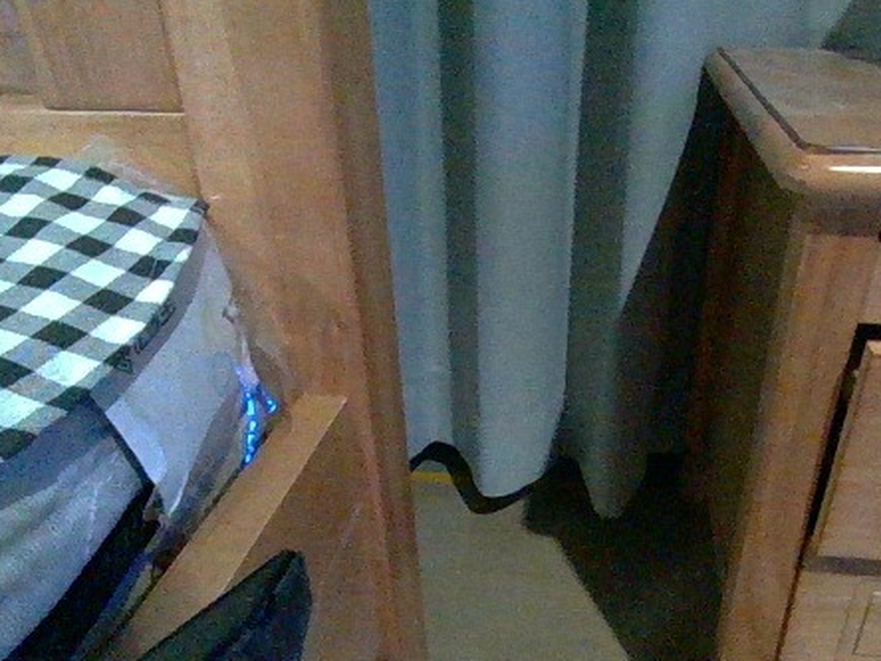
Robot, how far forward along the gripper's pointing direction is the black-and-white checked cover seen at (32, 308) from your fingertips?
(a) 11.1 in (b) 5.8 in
b
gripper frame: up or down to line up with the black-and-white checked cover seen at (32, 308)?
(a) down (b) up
a
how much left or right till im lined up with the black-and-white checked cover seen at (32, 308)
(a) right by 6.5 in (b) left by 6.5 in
b
